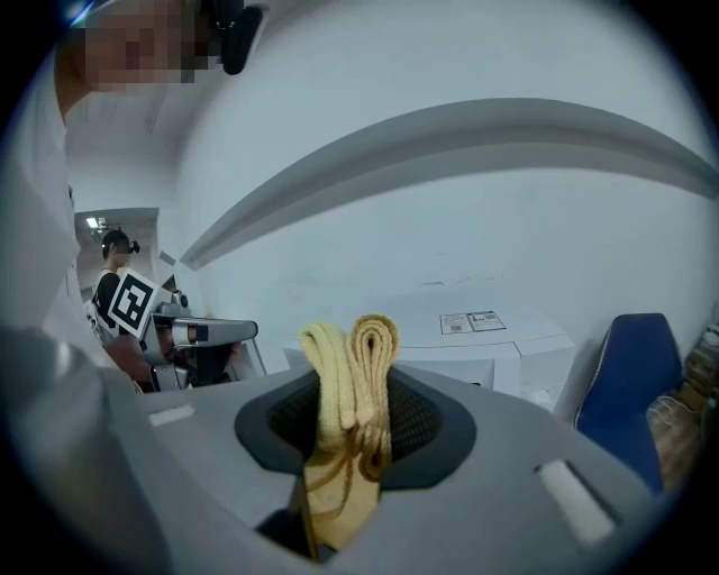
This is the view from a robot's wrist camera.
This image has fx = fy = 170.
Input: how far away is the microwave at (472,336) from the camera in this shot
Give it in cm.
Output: Close to 19.3 centimeters.
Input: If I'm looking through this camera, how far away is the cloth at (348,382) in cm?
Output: Close to 7.9 centimeters.
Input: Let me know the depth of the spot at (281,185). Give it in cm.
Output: Around 63.9 centimeters.
